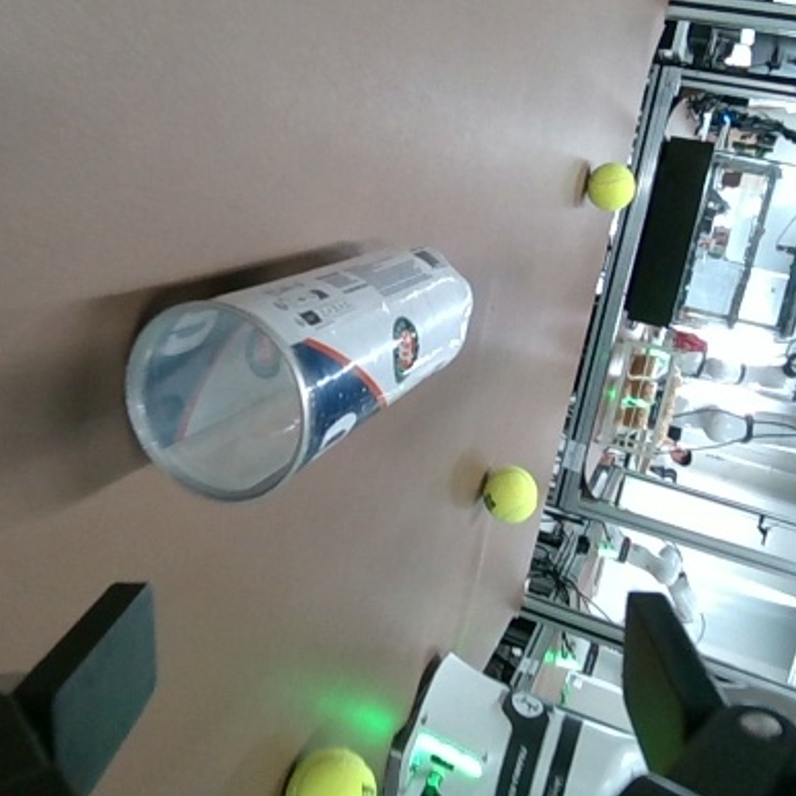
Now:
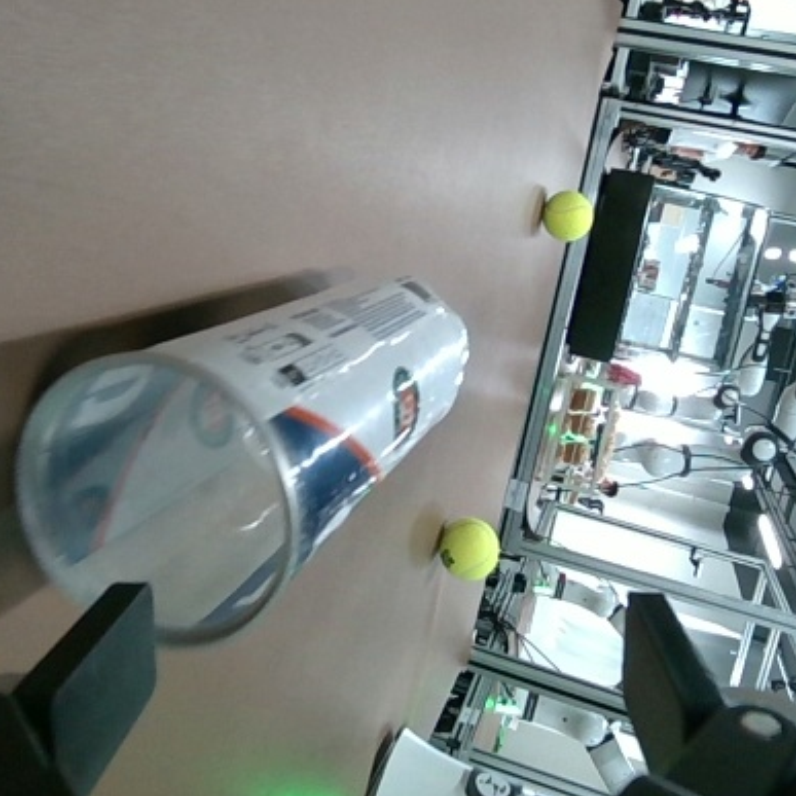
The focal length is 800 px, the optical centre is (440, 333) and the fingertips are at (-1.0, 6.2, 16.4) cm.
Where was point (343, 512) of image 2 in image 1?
[348, 420]
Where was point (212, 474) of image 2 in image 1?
[262, 395]
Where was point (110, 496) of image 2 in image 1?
[186, 404]
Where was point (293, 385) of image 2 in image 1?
[310, 325]
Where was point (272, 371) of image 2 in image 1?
[296, 315]
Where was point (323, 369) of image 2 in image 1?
[336, 315]
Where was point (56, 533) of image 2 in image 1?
[151, 425]
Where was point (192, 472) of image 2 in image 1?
[247, 392]
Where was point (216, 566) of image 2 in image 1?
[260, 455]
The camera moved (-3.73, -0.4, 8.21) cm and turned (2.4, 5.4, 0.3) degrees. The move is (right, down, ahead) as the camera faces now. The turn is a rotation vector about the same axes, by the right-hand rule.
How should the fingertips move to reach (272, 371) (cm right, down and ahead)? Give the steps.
Same point in image 1: (296, 315)
Lens distortion: small
Corrected for the turn = (296, 315) rotated by (-2.4, -5.4, -0.3) degrees = (217, 349)
Parallax in x = 217 - 272 = -55 px
Pixels from centre = 217 - 440 = -223 px
Depth = (focal length × move right - pixels from centre × move ahead) / parallax = (800 × (-3.73) - (-223) × 8.21) / (-55) = (-2984 - (-1830.83)) / (-55) = -1153.17 / (-55) = 21.0 cm
Right of the camera = (x - centre x) × depth / focal length = (272 - 440) × 21.0 / 800 = -4.4 cm
Down from the camera = (y - centre y) × depth / focal length = (371 - 333) × 21.0 / 800 = 1.0 cm
From the fingertips = (right, down, depth) - fingertips = (-4.4, 1.0, 21.0) - (-1.0, 6.2, 16.4) = (-3.4, -5.2, 4.6) cm
If I closed now, would that point be between the fingertips? no
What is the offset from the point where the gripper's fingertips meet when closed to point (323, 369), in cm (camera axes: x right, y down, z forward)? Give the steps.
Same point in image 1: (336, 315)
Lens distortion: small
Corrected for the turn = (336, 315) rotated by (-2.4, -5.4, -0.3) degrees = (258, 349)
Parallax in x = 258 - 323 = -65 px
Pixels from centre = 258 - 440 = -182 px
Depth = (focal length × move right - pixels from centre × move ahead) / parallax = (800 × (-3.73) - (-182) × 8.21) / (-65) = (-2984 - (-1494.22)) / (-65) = -1489.78 / (-65) = 22.9 cm
Right of the camera = (x - centre x) × depth / focal length = (323 - 440) × 22.9 / 800 = -3.3 cm
Down from the camera = (y - centre y) × depth / focal length = (369 - 333) × 22.9 / 800 = 1.0 cm
From the fingertips = (right, down, depth) - fingertips = (-3.3, 1.0, 22.9) - (-1.0, 6.2, 16.4) = (-2.3, -5.2, 6.5) cm
If I closed now, would that point be between the fingertips? no
